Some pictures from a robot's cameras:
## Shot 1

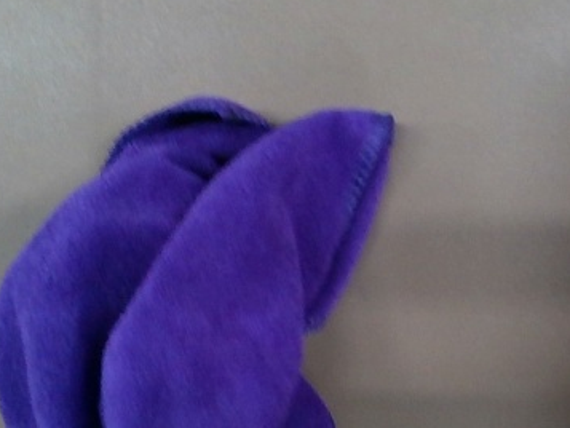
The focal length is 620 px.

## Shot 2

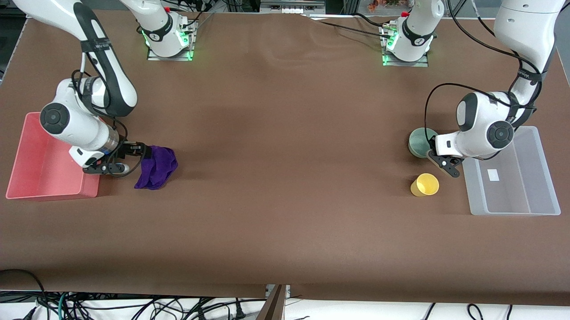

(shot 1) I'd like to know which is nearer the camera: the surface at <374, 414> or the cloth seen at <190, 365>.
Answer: the cloth seen at <190, 365>
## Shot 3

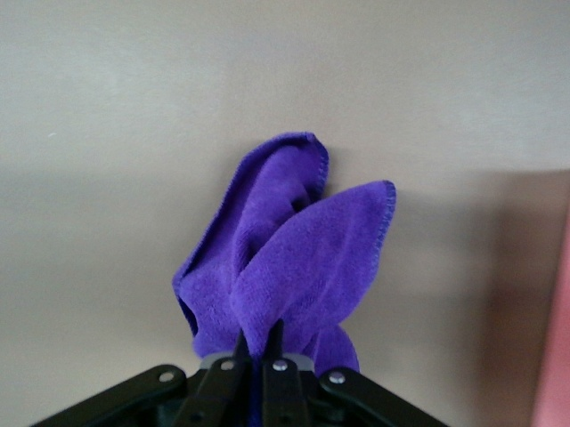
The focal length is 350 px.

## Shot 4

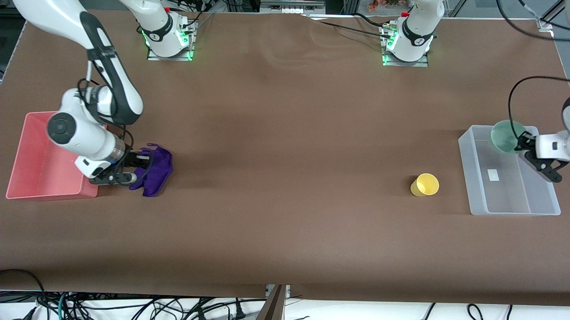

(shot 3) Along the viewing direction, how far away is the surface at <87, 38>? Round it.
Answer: 23 centimeters
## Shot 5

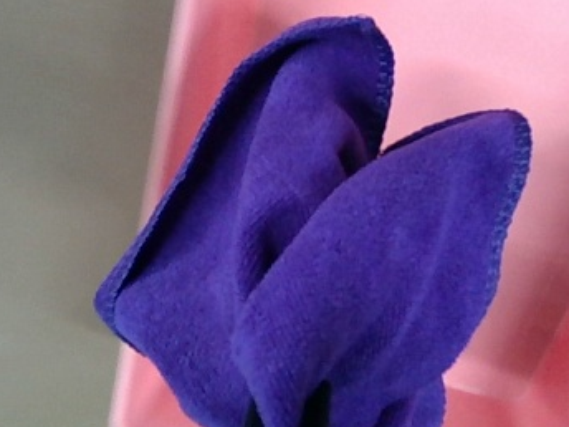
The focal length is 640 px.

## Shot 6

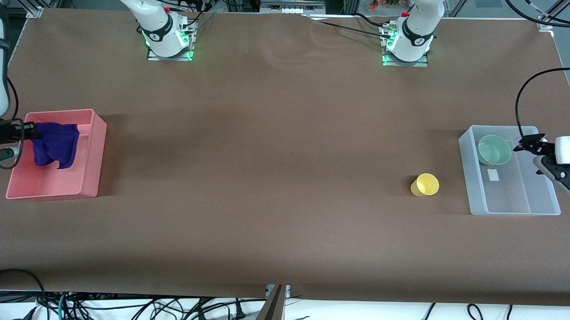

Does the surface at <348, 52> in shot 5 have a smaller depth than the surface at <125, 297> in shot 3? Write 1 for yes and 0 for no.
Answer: 1
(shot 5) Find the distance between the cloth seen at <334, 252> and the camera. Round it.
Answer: 17 centimeters
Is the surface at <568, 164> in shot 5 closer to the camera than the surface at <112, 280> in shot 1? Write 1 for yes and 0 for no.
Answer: 0
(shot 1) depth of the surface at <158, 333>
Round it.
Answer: 17 centimeters
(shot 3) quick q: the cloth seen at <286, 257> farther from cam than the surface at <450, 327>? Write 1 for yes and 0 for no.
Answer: 0
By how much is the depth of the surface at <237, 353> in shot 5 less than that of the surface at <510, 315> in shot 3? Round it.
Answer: 10 centimeters
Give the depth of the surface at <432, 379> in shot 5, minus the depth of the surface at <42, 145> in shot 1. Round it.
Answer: -4 centimeters
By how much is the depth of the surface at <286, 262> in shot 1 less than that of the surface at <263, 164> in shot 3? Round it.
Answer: 5 centimeters
